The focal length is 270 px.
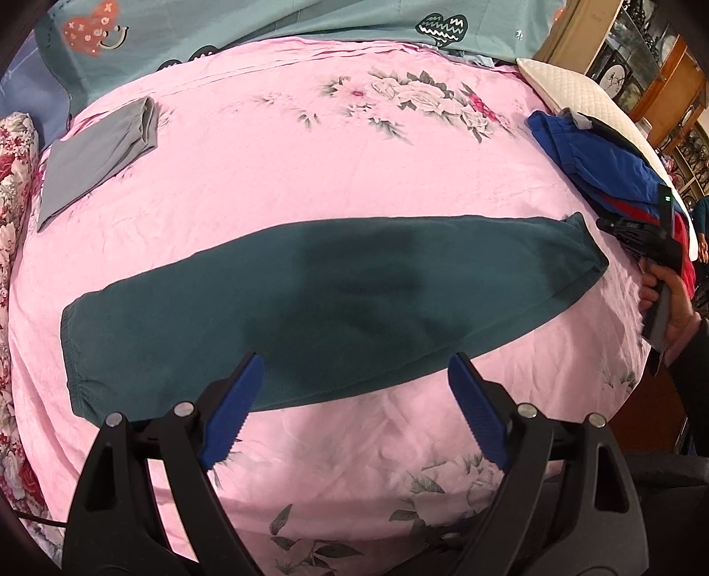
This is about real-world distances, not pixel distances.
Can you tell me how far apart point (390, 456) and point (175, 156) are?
409 millimetres

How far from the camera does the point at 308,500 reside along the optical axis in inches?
6.42

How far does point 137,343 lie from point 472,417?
0.857 feet

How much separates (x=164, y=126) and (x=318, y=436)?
0.450m

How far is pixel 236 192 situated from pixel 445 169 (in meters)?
0.250

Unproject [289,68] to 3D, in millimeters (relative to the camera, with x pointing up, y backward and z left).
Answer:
(364, -350, 110)

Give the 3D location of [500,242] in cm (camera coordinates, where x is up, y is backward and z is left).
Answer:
(4.5, -27.4, -16.5)

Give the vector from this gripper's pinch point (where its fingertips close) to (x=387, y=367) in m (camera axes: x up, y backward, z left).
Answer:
(-0.034, -0.080, -0.027)

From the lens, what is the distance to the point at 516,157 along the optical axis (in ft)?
1.187

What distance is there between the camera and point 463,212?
0.946 ft

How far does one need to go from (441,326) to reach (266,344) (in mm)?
149

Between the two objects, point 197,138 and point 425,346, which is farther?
point 197,138

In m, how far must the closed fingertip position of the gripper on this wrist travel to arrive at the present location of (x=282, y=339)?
0.097

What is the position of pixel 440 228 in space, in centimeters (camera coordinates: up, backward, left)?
(5.5, -26.7, -8.9)

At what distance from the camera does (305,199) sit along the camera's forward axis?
268 mm

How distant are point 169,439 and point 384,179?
29.7 cm

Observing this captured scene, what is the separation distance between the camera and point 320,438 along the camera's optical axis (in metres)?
0.186

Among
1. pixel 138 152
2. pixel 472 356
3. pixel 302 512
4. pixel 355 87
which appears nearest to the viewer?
pixel 302 512

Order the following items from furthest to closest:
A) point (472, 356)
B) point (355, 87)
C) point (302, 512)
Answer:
point (355, 87) > point (472, 356) > point (302, 512)

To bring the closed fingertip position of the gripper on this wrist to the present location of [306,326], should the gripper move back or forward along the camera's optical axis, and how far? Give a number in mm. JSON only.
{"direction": "forward", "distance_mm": 85}

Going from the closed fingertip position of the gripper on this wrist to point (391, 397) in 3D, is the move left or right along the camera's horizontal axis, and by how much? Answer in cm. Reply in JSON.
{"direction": "right", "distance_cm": 3.0}

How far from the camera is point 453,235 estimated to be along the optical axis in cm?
26.8

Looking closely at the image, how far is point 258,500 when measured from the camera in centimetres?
15.7

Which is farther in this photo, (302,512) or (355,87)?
(355,87)

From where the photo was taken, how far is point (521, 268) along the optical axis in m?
0.265

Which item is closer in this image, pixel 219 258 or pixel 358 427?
pixel 358 427

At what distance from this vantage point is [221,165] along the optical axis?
0.895 feet
